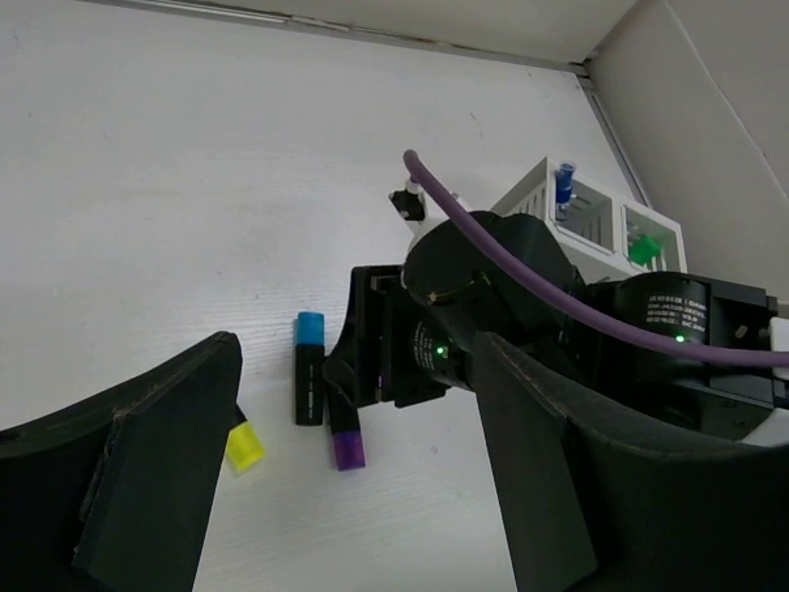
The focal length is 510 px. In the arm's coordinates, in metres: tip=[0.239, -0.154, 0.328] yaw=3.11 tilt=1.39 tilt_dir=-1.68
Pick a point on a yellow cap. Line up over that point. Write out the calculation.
Yellow cap: at (244, 448)
Where the gripper would land: (220, 478)
Offset right in the picture ≈ 0.014 m
Offset up in the picture ≈ 0.022 m
Picture right, in the arm's axes = (cos(yaw), sin(yaw)) = (cos(3.11), sin(3.11)) = (-1.000, 0.032)
Picture up, in the arm's axes = (-sin(yaw), cos(yaw)) = (-0.032, -1.000)
Move = offset right · picture right + offset up · picture up = 0.014 · (-1.000, 0.032) + 0.022 · (-0.032, -1.000) = (-0.015, -0.022) m
Goal = tip + move = (0.239, -0.154) + (-0.015, -0.022) = (0.224, -0.176) m
Length of the move = √((-0.015)² + (-0.022)²) = 0.027 m
Already lined up (within 0.02 m)? 0.027 ≥ 0.02, so no
